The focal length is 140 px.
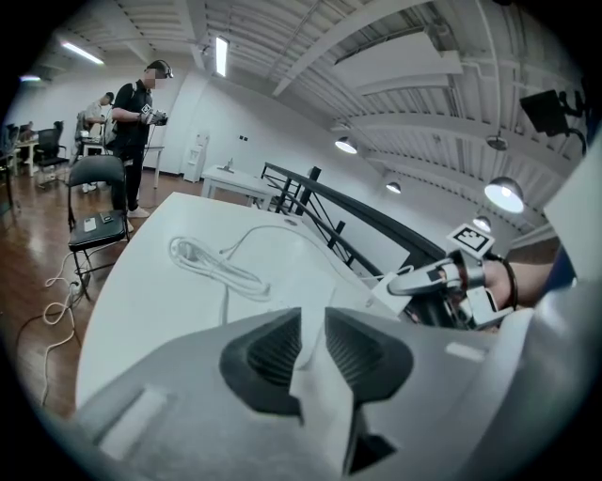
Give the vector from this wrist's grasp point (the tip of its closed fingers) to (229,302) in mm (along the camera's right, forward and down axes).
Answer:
(-127, 84, 47)

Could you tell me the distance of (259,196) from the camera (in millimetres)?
1102

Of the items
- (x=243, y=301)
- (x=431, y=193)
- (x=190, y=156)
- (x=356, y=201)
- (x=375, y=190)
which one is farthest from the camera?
(x=375, y=190)

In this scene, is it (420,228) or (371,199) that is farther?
(371,199)

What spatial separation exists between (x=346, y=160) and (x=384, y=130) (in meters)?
1.602

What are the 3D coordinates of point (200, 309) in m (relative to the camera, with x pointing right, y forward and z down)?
(-0.149, 0.163, 0.102)

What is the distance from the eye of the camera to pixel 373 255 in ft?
15.509

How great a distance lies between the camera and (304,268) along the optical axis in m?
0.378

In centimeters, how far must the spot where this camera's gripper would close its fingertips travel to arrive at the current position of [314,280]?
20.9

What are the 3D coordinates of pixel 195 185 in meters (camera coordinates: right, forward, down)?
(-2.468, 2.597, -1.199)

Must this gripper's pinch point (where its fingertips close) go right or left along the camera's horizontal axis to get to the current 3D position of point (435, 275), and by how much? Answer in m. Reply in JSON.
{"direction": "right", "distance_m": 0.170}

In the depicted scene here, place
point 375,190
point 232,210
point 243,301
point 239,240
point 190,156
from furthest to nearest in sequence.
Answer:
point 375,190 → point 190,156 → point 232,210 → point 239,240 → point 243,301

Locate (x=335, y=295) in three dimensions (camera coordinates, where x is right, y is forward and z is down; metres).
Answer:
(0.073, 0.325, 0.138)

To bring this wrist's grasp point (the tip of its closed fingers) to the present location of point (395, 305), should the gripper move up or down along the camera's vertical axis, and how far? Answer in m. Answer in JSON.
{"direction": "down", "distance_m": 0.042}

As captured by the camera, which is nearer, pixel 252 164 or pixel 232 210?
pixel 232 210

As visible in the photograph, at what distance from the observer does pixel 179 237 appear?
214 mm

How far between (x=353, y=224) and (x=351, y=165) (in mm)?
2222

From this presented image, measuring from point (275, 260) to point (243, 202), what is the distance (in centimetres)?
268.5

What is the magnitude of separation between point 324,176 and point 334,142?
1.059 meters

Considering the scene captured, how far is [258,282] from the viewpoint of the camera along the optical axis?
0.250m

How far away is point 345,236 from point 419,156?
12.427ft

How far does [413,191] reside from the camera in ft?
14.246

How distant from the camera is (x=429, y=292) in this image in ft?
0.513

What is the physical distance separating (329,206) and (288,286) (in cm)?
444.5

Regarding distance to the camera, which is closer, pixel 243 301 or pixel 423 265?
pixel 243 301

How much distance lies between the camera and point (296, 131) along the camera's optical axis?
10.377 feet

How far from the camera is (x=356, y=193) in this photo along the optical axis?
493.4cm
